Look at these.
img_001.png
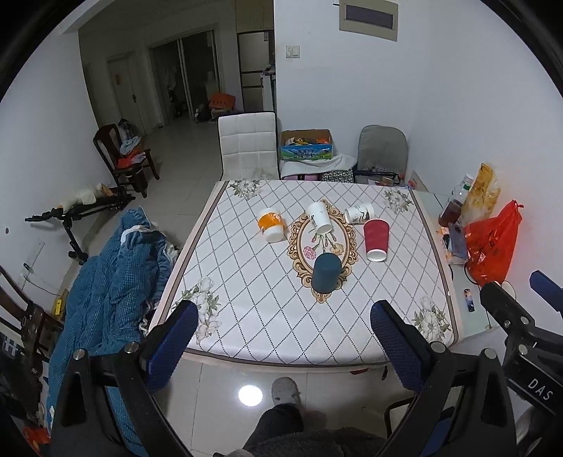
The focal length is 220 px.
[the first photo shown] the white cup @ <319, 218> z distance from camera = 68.0 cm
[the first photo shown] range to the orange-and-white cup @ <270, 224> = 65.2 cm
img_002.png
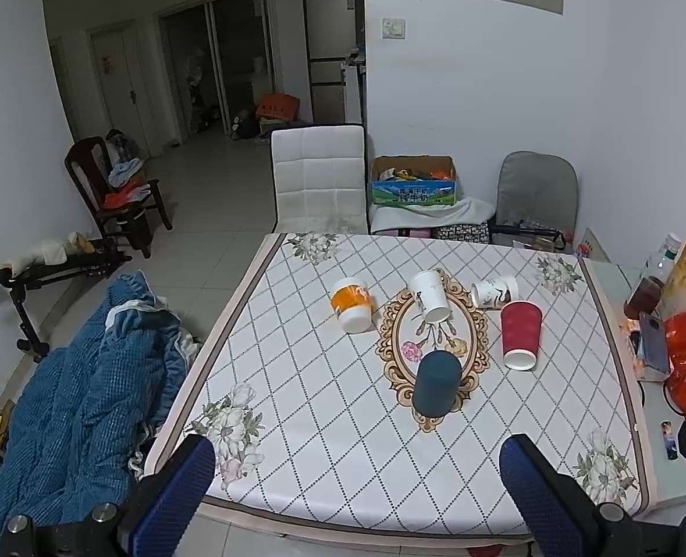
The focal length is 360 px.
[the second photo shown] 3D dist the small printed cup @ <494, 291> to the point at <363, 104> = 126.7 cm
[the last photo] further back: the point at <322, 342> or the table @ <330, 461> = the point at <322, 342>
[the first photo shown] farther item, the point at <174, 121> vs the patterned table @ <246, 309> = the point at <174, 121>
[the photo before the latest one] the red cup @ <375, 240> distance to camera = 60.7 cm
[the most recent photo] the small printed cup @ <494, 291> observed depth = 69.4 cm
